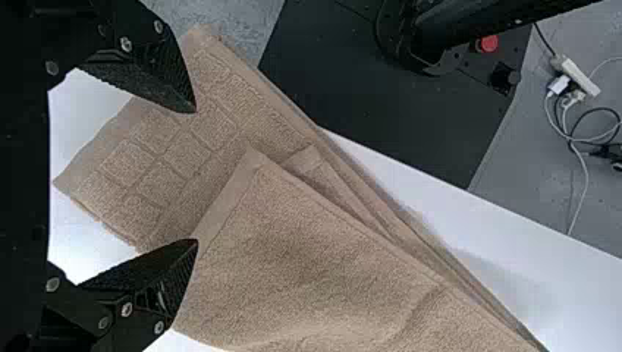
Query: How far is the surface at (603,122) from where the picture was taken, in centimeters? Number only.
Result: 121
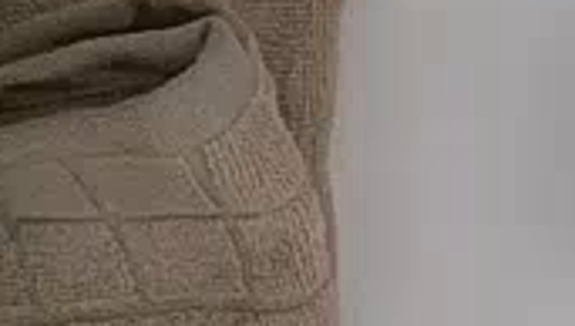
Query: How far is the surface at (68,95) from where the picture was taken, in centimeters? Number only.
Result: 21
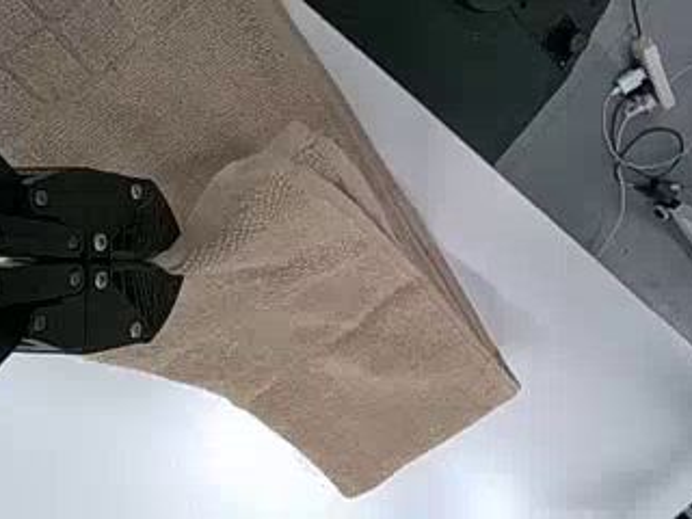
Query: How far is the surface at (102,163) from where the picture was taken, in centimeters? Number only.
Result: 25
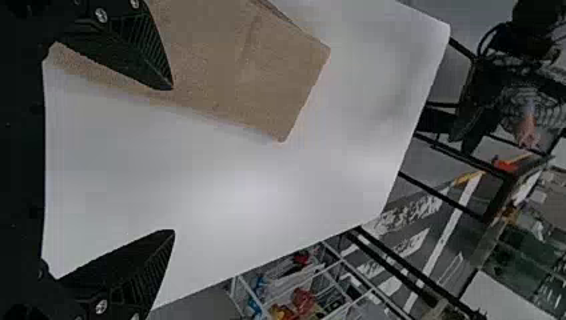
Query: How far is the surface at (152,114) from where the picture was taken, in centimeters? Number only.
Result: 37
